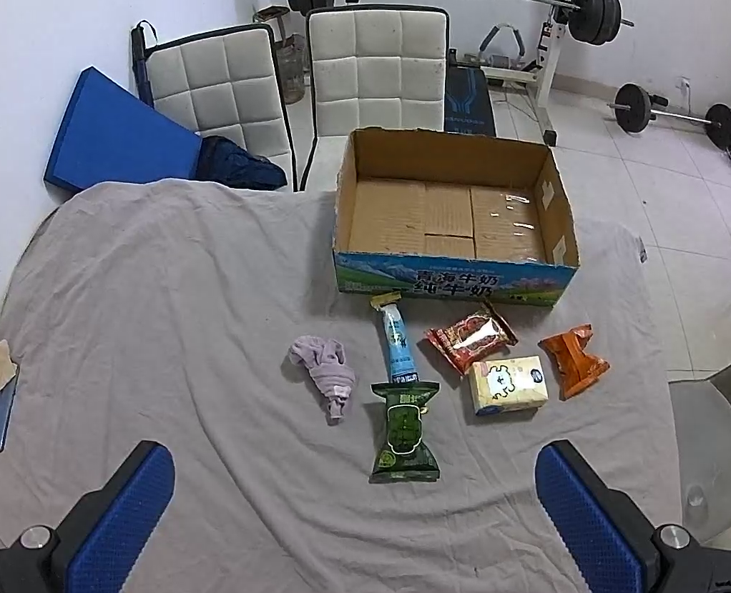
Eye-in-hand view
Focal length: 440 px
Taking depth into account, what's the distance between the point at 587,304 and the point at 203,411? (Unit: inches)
~23.1 in

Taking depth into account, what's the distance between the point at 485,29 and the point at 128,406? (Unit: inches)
~88.9 in

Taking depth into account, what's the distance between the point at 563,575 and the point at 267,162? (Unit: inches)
~46.4 in

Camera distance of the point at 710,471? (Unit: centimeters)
Somewhere near 70.4 cm.

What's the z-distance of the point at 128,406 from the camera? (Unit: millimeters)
About 541 mm from the camera.

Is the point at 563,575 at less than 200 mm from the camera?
no

